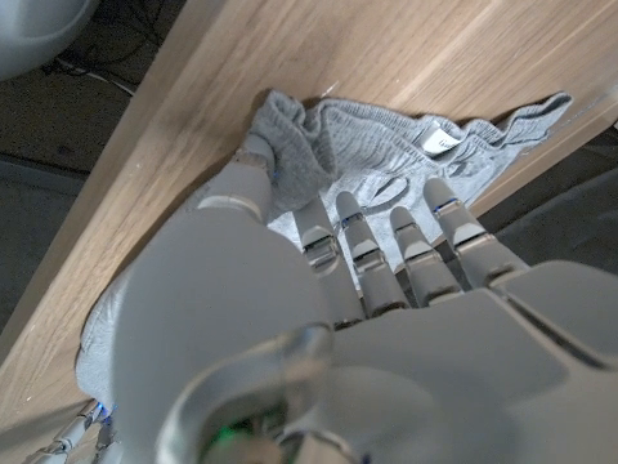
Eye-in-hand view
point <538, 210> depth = 623 mm
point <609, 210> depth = 560 mm
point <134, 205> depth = 148 mm
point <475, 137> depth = 254 mm
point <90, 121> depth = 841 mm
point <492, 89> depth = 235 mm
